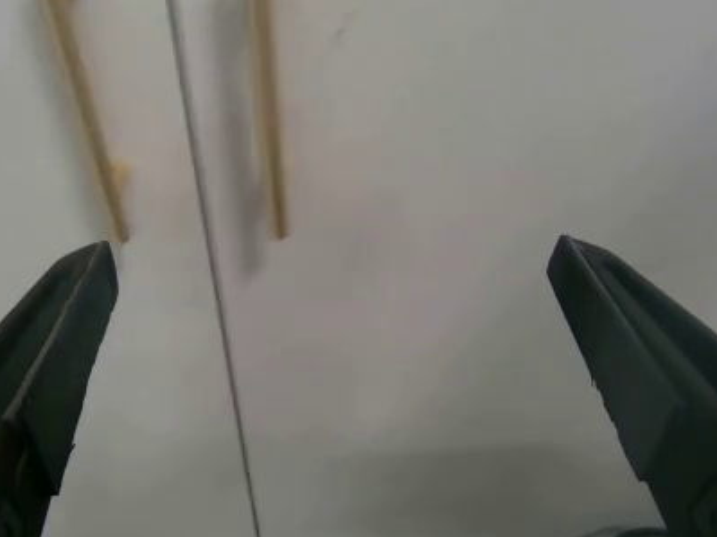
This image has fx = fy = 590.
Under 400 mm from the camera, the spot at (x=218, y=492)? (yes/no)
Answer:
no
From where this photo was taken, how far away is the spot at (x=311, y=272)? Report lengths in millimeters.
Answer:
around 327 mm
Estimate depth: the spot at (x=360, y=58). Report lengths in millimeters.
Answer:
around 252 mm
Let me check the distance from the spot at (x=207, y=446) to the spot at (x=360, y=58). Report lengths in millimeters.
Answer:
around 309 mm
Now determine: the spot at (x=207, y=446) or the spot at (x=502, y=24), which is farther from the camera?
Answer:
the spot at (x=207, y=446)
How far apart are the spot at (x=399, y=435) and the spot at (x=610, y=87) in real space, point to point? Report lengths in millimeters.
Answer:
around 281 mm
